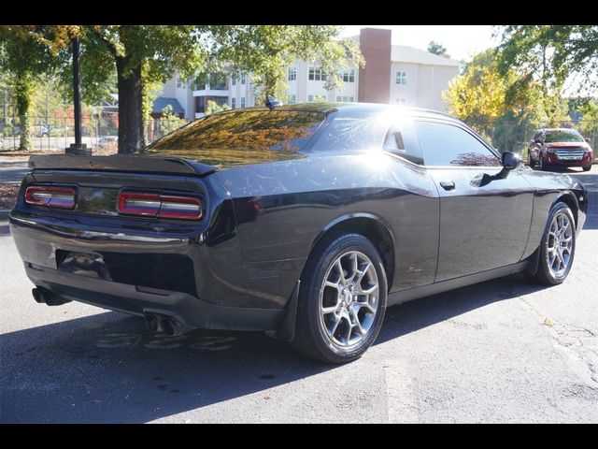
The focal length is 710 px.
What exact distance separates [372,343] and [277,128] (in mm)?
1546

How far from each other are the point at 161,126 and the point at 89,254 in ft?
131

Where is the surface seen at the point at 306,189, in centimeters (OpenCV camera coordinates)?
(4, -20, 395)

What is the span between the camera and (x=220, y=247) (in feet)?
11.6

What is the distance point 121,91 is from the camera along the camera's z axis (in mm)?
20125

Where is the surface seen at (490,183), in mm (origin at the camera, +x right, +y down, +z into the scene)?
(1476, -314, 5457)

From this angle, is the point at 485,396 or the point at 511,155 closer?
the point at 485,396

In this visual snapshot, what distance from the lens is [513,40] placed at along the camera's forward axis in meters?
28.2

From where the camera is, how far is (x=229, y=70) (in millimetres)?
26359

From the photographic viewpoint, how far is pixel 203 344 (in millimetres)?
4609

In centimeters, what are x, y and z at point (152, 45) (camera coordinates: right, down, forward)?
(-349, -427, 1686)

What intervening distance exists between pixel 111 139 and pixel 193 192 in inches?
1470

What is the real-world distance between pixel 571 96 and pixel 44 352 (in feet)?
91.8

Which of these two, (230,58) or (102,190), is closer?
(102,190)

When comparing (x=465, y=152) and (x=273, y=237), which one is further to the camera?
(x=465, y=152)

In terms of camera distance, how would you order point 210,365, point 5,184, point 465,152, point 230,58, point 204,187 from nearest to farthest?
point 204,187 → point 210,365 → point 465,152 → point 5,184 → point 230,58

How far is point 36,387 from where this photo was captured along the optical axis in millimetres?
3768

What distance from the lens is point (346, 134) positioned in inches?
180

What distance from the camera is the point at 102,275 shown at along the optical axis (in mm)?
3824

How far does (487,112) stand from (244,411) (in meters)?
45.8

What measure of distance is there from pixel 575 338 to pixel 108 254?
3.19 m

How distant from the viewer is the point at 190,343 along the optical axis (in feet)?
15.1

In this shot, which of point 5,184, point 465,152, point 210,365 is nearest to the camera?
point 210,365
